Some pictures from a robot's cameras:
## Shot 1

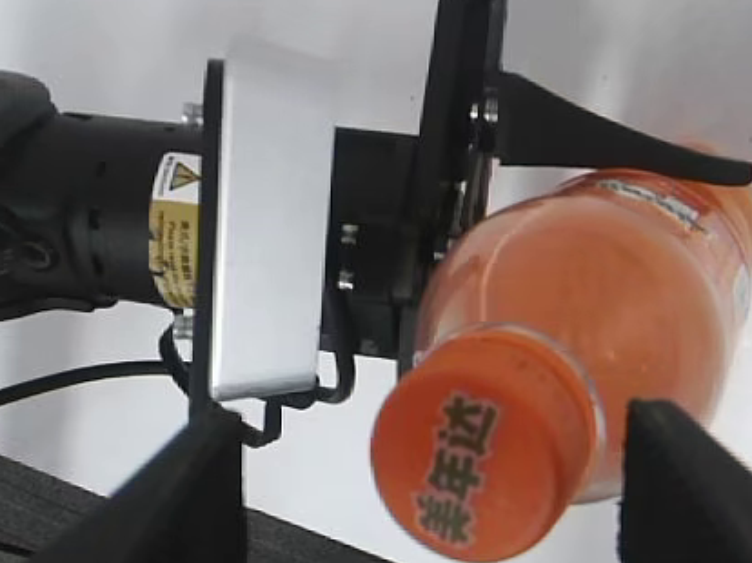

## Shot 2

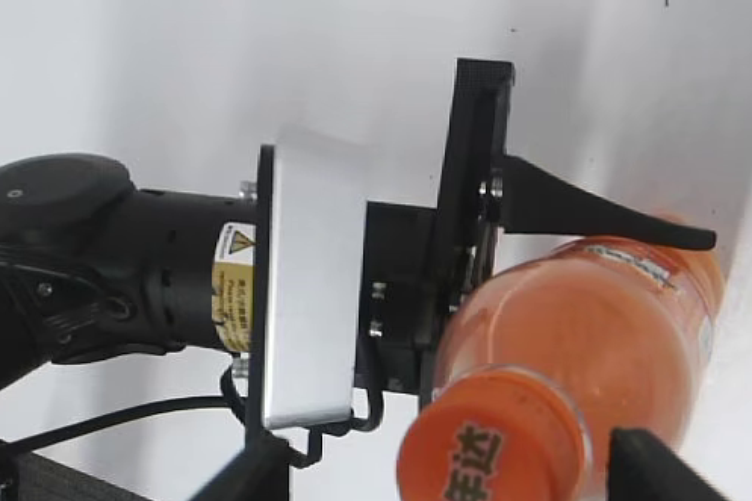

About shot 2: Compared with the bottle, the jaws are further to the left in the image.
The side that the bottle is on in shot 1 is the right.
